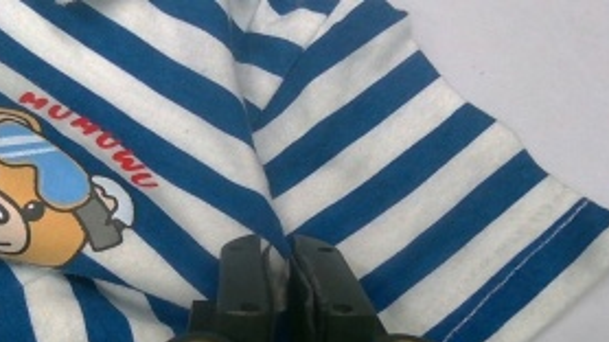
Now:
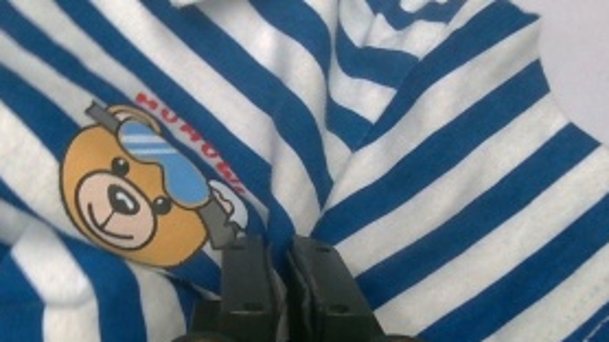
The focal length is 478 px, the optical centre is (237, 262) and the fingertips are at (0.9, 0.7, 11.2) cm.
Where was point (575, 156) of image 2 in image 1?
[470, 133]
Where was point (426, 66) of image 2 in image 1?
[309, 57]
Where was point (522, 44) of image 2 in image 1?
[397, 39]
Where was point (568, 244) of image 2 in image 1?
[460, 218]
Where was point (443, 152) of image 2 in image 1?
[328, 140]
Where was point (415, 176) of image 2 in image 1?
[301, 163]
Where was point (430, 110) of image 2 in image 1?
[315, 101]
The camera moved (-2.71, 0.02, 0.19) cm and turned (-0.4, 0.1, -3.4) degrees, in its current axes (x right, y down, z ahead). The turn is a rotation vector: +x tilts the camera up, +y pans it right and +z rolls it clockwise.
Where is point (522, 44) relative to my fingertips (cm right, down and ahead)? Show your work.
Same point in image 1: (397, 39)
Lens distortion: small
With the camera's turn undone = (397, 39) rotated by (0.4, -0.1, 3.4) degrees = (410, 45)
Disparity in x = 410 - 522 = -112 px
Pixels from centre = 410 - 237 = 173 px
Depth = (focal length * move right - pixels from centre * move ahead) / disparity = (478 * (-2.71) - 173 * 0.19) / (-112) = (-1295.38 - 32.87) / (-112) = -1328.25 / (-112) = 11.9 cm
Right of the camera = (x - centre x) * depth / focal length = (522 - 237) * 11.9 / 478 = 7.1 cm
Down from the camera = (y - centre y) * depth / focal length = (44 - 262) * 11.9 / 478 = -5.4 cm
Offset = (right, down, depth) - fingertips = (7.1, -5.4, 11.9) - (0.9, 0.7, 11.2) = (6.2, -6.1, 0.7) cm
Between the fingers? no
